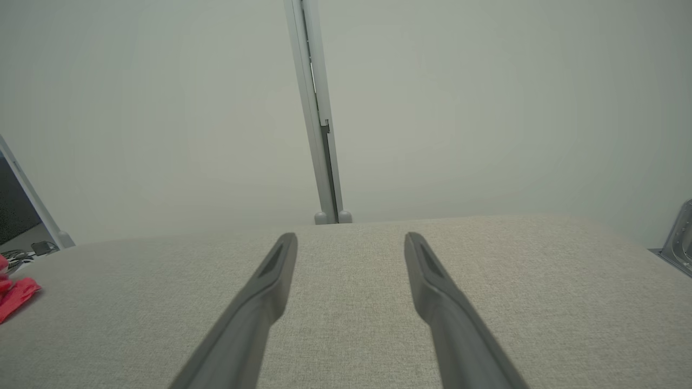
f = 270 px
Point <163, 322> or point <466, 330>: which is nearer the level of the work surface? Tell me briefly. Point <163, 322> is lower.
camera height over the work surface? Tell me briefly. It's 8.2 in up.
